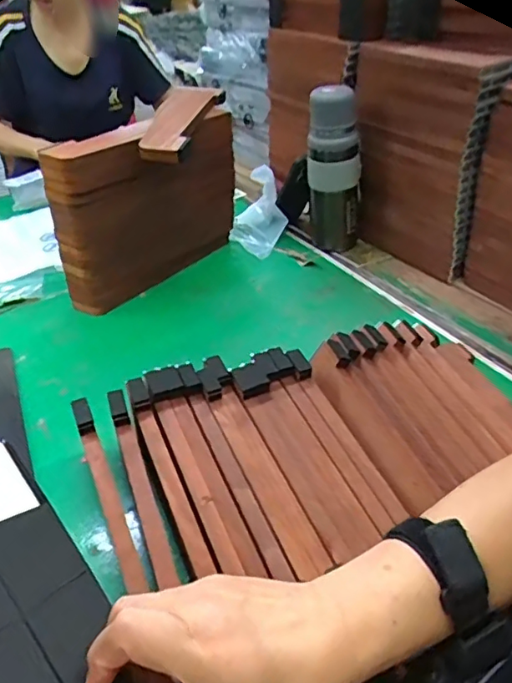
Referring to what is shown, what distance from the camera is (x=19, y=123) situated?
4.189ft

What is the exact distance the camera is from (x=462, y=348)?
2.235 feet

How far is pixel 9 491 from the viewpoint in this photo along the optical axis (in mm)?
338

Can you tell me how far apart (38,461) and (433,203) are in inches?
24.11

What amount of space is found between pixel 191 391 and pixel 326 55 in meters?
0.618

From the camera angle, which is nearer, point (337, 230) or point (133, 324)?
point (133, 324)

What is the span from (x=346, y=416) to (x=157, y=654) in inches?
12.44

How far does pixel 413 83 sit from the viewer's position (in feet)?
2.240

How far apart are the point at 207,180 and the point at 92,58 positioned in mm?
608

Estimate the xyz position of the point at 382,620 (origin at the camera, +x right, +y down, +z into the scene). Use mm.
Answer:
(65, 143, 280)

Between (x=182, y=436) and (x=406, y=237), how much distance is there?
52.7 cm

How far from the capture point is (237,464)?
0.482 metres

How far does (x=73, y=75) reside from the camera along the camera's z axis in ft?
4.040

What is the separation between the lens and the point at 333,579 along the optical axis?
31.2 centimetres

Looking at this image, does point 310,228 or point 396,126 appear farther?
point 310,228

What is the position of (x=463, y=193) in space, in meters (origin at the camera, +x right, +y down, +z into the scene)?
(0.279, -0.199, 0.736)

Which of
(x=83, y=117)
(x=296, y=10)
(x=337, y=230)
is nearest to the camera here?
(x=337, y=230)

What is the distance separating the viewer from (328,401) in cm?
54.0

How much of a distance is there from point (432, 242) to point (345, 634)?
0.648 meters

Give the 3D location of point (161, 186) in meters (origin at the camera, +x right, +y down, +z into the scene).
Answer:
(-0.142, -0.233, 0.824)

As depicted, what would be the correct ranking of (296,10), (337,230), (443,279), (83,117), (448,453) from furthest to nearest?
(83,117)
(296,10)
(337,230)
(443,279)
(448,453)

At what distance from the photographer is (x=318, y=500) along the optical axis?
1.491ft

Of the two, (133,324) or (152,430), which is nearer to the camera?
(152,430)
